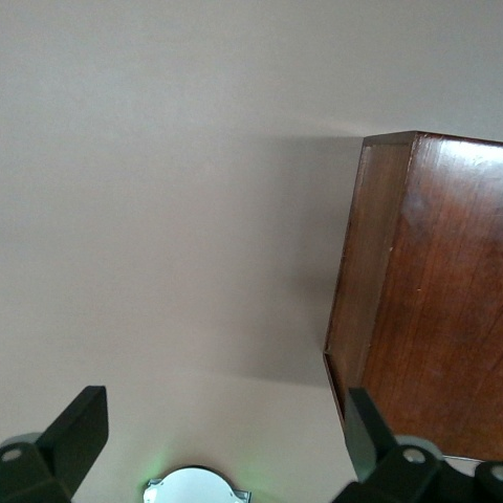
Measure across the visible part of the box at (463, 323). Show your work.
Real span ≈ 33.8 cm
Opposite edges: (446, 453), (488, 141)
Apparent span = √((488 − 446)² + (453 − 141)²) = 315 px
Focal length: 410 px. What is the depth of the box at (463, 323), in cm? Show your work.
Depth = focal length × real span / apparent span = 410 × 33.8 / 315 = 44.0 cm
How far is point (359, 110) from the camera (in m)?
0.566
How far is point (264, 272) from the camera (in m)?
0.630
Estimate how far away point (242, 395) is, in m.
0.685
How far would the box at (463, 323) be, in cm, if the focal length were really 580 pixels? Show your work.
Depth = focal length × real span / apparent span = 580 × 33.8 / 315 = 62.2 cm
